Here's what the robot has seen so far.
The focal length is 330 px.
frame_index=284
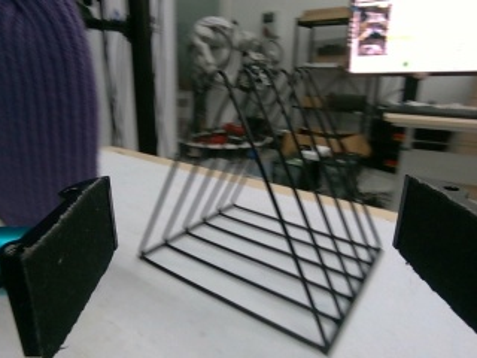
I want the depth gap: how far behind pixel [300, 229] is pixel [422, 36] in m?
Approximately 1.10 metres
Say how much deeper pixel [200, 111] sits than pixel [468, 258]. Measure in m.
Approximately 3.08 metres
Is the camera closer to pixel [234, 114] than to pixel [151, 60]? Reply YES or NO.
NO
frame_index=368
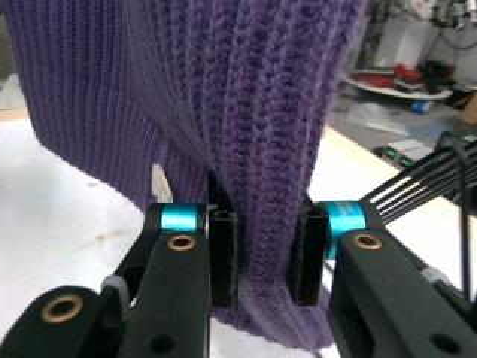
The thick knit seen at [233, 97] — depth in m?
Approximately 0.08 metres
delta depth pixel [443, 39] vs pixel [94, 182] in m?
Approximately 2.53 metres
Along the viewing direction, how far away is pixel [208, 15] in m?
Approximately 0.07 metres
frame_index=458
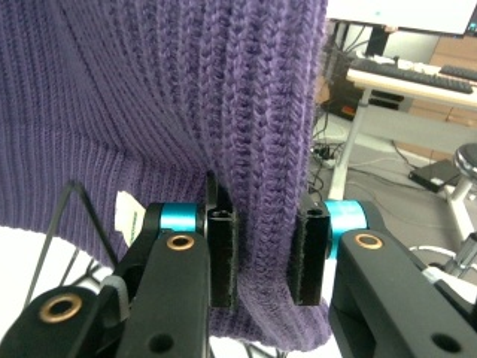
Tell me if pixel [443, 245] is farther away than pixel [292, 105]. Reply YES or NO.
YES
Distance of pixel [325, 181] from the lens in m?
Approximately 1.83 metres
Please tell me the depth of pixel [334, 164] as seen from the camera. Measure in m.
Approximately 1.97 metres
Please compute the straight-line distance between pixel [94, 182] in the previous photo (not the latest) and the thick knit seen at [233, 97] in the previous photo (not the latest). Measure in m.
Approximately 0.35 metres
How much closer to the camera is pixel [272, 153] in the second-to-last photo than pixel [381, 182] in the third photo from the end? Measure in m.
2.47 metres
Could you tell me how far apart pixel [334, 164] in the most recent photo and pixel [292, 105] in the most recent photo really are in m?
Approximately 1.98 metres
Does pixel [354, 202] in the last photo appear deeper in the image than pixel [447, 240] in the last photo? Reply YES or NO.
NO
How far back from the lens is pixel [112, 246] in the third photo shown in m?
Approximately 0.18 metres
